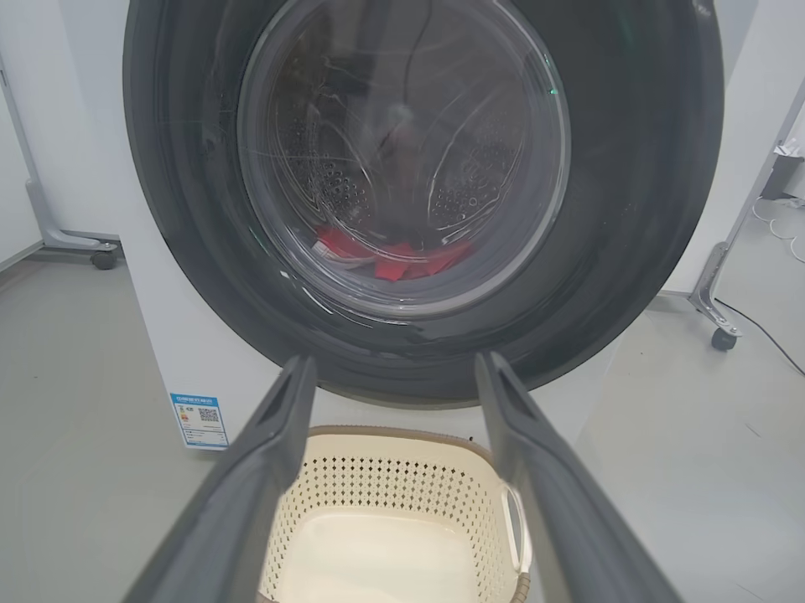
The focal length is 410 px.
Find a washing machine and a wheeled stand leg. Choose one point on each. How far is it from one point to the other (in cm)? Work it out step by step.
Washing machine: pixel (412, 168), depth ≈ 41.4 cm
Wheeled stand leg: pixel (729, 333), depth ≈ 91.7 cm
Offset in the image plane ≈ 78.1 cm
Depth offset = 91.7 − 41.4 = 50.3 cm
Total distance = √(offset in the image plane² + depth offset²) = √(78.1² + 50.3²) = 92.9 cm
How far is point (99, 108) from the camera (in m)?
0.34
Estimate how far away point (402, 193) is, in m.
0.43
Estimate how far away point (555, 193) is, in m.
0.36
